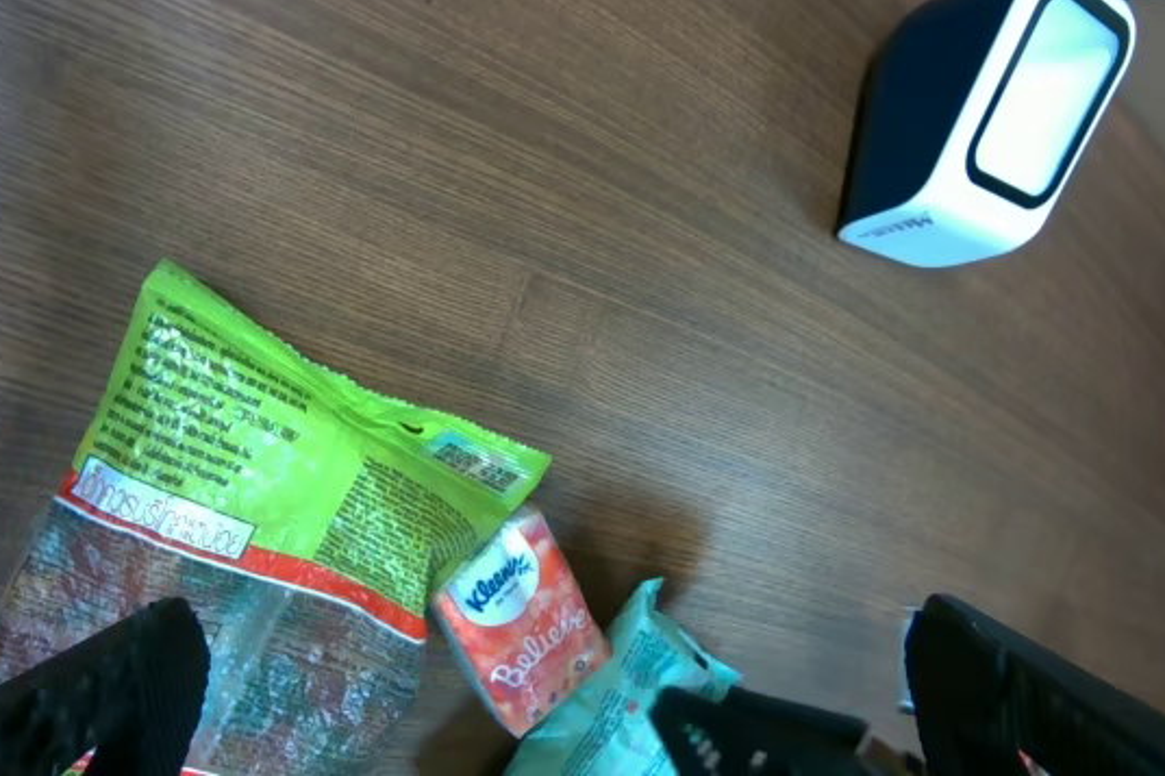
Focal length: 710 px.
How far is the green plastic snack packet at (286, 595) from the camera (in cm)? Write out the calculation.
Physical size ≈ 11.8 cm
Endpoints: (64, 484), (420, 662)
Size in the image = sqrt((420 - 64)^2 + (662 - 484)^2) = 398 px
Distance from the camera = focal length * physical size / size in the image = 710 * 11.8 / 398 = 21.1 cm
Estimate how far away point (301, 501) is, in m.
0.211
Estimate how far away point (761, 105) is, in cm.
33.3
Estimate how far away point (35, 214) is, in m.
0.206
